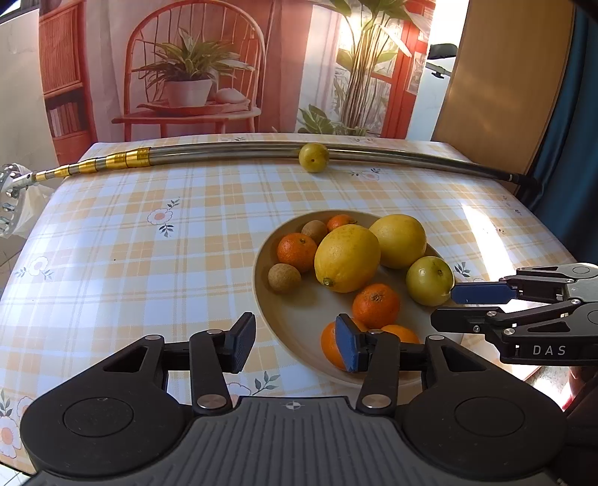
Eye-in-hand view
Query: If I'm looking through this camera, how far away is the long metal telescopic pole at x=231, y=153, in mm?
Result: 405
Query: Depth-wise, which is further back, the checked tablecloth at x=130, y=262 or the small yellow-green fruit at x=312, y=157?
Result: small yellow-green fruit
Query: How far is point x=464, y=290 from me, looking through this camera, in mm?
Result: 202
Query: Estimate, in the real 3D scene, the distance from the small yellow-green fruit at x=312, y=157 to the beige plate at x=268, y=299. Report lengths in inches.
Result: 9.8
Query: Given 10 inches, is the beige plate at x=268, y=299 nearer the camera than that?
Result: Yep
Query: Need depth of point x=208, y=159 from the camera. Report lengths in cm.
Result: 40.5
